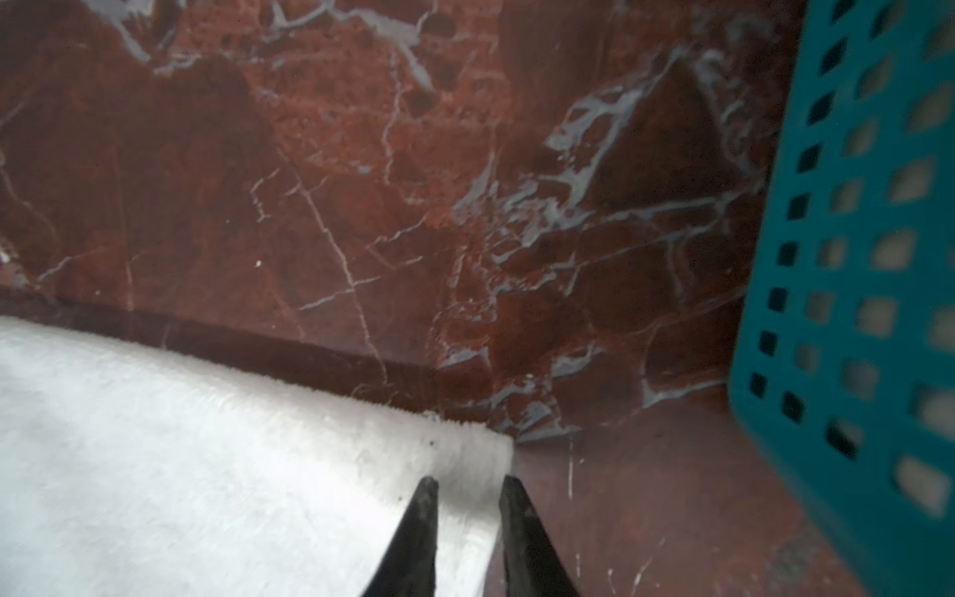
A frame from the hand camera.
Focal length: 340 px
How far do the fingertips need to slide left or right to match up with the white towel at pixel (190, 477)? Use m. About 0.090 metres left, I think.
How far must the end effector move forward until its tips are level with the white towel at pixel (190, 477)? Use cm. 1.4 centimetres from the fingertips.
